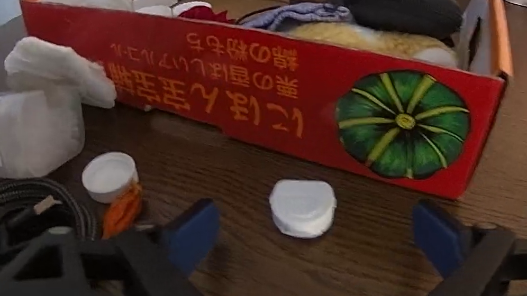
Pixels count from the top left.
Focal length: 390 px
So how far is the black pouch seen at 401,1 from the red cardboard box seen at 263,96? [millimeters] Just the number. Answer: 91
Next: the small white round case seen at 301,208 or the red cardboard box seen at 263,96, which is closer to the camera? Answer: small white round case
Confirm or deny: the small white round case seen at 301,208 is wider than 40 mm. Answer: Nope.
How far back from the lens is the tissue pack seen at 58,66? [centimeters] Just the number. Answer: 17.3
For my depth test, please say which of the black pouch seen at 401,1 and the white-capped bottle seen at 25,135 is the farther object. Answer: black pouch
